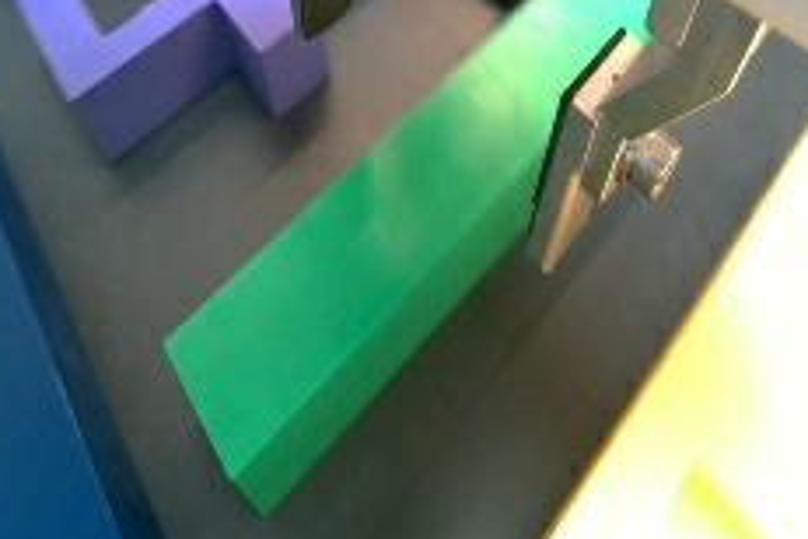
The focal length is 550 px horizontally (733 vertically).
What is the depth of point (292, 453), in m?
0.155
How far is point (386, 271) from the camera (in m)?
0.159
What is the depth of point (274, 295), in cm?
15.7
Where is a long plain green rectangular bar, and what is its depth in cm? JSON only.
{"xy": [285, 355], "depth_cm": 14.9}
